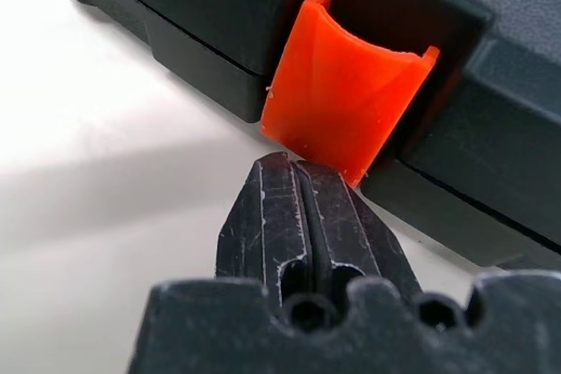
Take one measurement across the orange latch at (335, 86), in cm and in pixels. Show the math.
Real span: about 2.7 cm
Endpoints: (280, 58), (400, 120)
Span in the image = sqrt((400 - 280)^2 + (120 - 58)^2) = 135 px
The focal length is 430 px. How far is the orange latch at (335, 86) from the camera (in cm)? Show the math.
Depth = focal length * real span / span in the image = 430 * 2.7 / 135 = 8.6 cm
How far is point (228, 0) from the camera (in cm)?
8.6
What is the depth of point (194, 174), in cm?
11.3
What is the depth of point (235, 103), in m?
0.12
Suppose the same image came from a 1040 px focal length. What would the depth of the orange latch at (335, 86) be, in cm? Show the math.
Depth = focal length * real span / span in the image = 1040 * 2.7 / 135 = 20.8 cm
